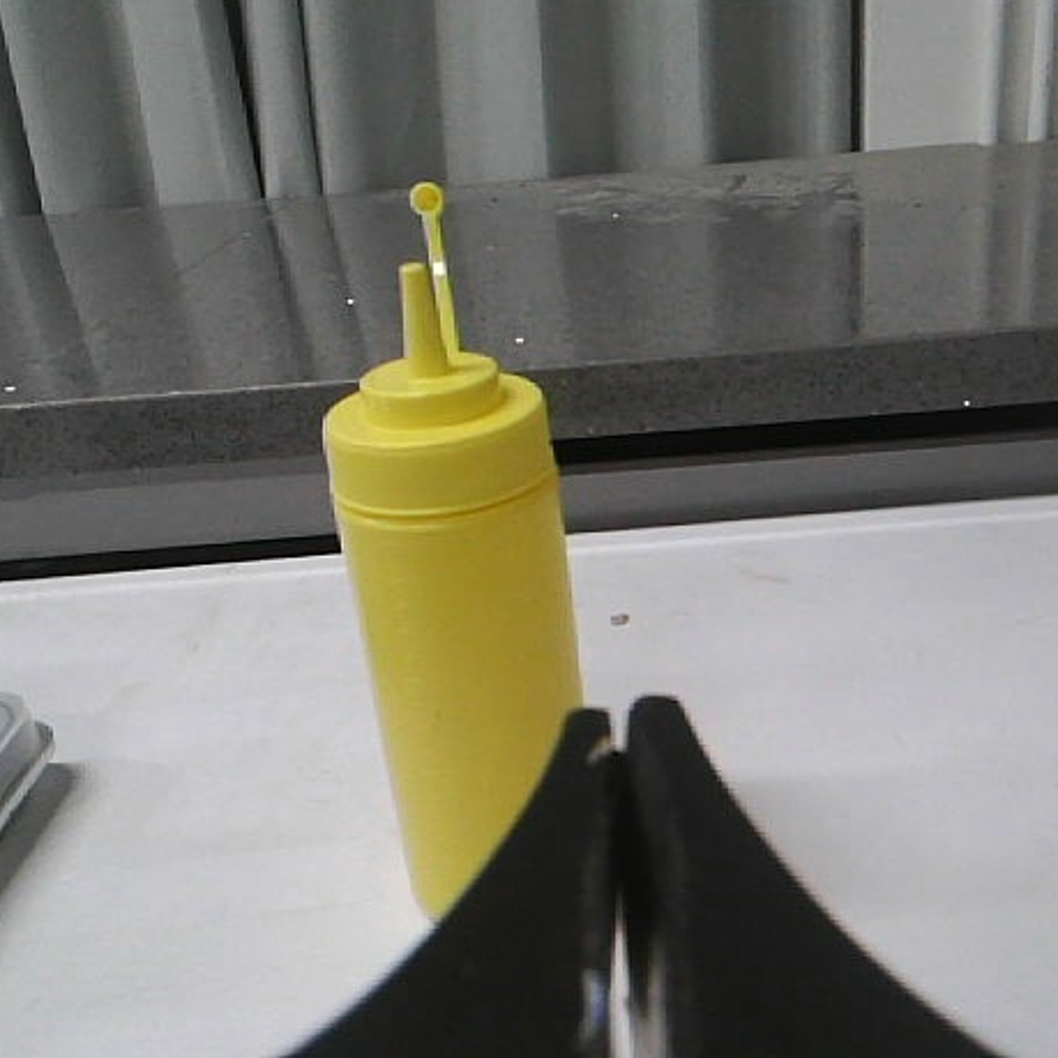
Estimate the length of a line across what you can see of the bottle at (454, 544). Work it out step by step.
Physical size: about 6.0 cm
Opposite edges: (349, 564), (562, 525)
Size in the image = sqrt((562 - 349)^2 + (564 - 525)^2) = 217 px
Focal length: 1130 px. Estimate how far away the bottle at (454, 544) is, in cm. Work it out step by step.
Distance from the camera = focal length * physical size / size in the image = 1130 * 6.0 / 217 = 31.2 cm
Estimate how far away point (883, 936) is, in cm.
33.9
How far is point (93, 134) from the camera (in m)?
1.129
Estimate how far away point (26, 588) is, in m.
0.591
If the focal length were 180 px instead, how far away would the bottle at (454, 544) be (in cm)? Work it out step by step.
Distance from the camera = focal length * physical size / size in the image = 180 * 6.0 / 217 = 5.0 cm
